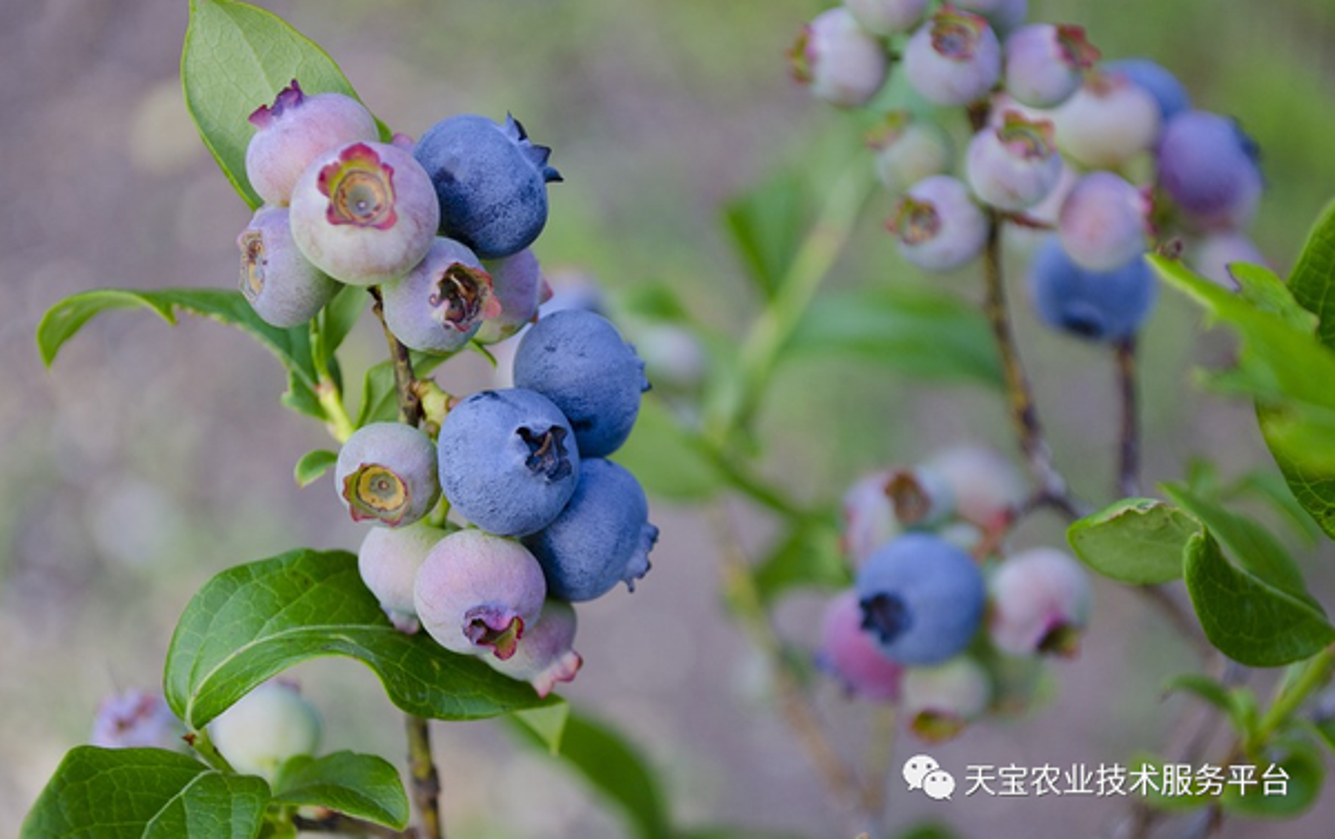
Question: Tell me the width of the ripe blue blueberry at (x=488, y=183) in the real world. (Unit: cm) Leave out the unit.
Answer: 1.5

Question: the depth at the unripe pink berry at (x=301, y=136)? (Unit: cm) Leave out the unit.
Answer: 20.8

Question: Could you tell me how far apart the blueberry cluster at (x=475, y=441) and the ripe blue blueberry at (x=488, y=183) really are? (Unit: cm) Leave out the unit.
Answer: 2.7

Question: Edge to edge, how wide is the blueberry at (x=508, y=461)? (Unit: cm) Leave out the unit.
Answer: 1.4

